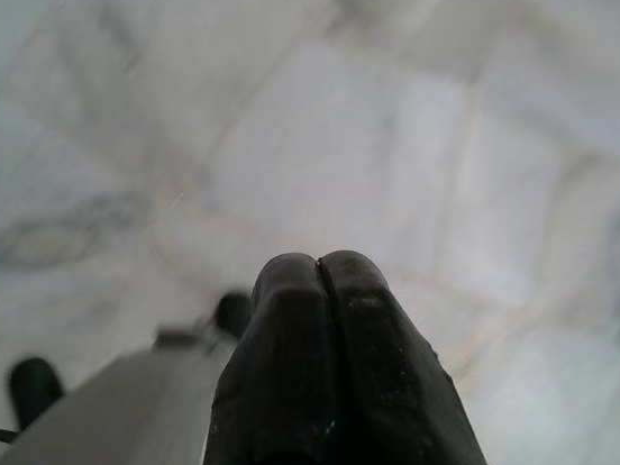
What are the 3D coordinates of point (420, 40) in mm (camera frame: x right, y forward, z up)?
(159, 670, 277)

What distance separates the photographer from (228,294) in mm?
643

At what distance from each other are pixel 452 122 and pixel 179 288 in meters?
0.458

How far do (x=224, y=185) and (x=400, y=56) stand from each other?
12.41 inches

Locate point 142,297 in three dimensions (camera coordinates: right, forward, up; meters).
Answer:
(-0.238, 0.636, -0.092)

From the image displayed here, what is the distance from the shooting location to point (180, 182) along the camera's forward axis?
25.31 inches

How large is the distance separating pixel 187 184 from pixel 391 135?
0.301m

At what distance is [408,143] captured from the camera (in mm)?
664

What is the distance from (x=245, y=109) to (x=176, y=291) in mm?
277

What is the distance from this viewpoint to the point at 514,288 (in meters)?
0.675

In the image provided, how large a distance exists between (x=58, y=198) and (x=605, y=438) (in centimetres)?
86.5

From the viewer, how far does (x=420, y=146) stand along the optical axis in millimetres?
665

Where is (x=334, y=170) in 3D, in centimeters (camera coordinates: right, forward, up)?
(3.4, 65.5, 8.8)

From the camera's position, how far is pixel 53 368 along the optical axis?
2.067 feet

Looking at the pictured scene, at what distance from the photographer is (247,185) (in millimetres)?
647

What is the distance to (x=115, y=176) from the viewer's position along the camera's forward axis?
0.639 m

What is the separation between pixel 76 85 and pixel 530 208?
680 mm

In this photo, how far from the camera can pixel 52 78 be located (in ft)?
2.113
